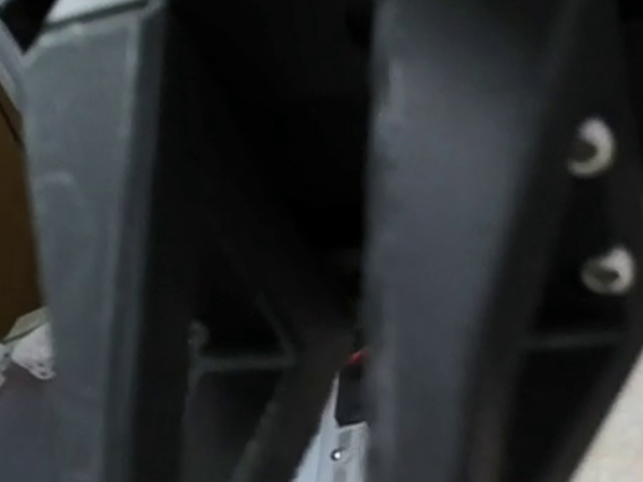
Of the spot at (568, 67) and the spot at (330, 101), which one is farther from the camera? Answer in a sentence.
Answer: For the spot at (330, 101) versus the spot at (568, 67), the deeper object is the spot at (330, 101).
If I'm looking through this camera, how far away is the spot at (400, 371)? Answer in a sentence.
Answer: The spot at (400, 371) appears at a camera distance of 8 cm.
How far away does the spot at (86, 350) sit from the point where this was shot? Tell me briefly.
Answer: The spot at (86, 350) is at a depth of 9 cm.
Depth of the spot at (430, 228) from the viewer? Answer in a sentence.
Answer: The camera's distance to the spot at (430, 228) comes out to 8 cm.
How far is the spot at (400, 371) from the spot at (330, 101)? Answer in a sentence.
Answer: A straight line from the spot at (400, 371) to the spot at (330, 101) would be 5 cm long.
